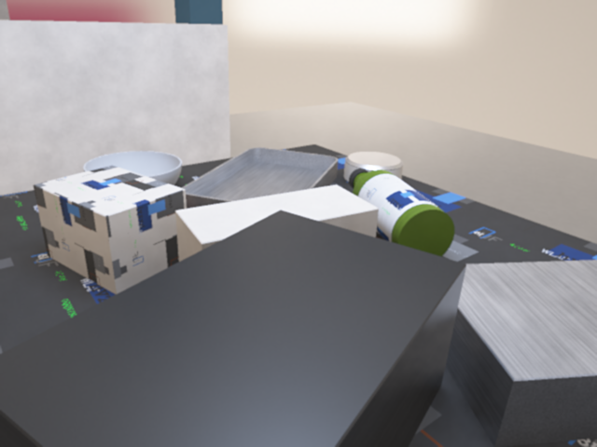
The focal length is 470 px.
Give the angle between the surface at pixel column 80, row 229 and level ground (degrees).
90
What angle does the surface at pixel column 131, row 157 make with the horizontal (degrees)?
77
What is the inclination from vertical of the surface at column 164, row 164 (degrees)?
22
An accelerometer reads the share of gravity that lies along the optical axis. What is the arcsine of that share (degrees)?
24
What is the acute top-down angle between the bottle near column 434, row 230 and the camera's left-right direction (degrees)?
75
